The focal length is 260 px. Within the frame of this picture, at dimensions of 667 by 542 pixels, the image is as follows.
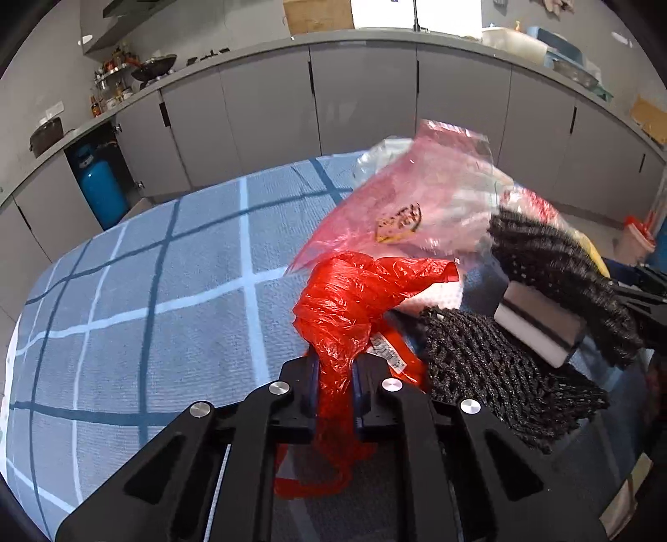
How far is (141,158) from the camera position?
1.15 metres

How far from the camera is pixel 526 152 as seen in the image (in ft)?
2.79

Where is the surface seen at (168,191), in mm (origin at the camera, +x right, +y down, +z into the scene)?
(-1028, -519, 1339)

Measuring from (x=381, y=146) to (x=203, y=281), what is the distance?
0.20 meters

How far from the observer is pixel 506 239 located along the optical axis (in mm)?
113

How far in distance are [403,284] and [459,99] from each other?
3.602 ft

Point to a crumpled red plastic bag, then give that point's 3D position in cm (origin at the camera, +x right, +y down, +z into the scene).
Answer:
[355,292], at (1.1, 0.8, 11.4)

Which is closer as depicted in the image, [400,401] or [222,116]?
[400,401]

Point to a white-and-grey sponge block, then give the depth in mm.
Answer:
[537,325], 106 mm

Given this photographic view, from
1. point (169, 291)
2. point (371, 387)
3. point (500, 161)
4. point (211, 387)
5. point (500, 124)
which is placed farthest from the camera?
point (500, 161)

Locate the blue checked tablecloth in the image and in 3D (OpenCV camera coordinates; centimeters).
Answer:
(167, 292), at (-15.4, 1.7, 20.8)

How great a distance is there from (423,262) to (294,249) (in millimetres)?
131

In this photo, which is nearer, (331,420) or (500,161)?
(331,420)

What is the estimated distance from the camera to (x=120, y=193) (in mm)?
1224

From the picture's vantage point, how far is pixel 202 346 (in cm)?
16.8

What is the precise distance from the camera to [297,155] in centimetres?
111.7

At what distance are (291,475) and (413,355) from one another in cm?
9.8

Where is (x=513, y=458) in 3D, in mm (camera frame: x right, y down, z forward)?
(48, 49, 41)

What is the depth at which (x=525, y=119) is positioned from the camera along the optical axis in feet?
2.43

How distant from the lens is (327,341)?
10.2 cm

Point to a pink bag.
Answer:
[417,201]
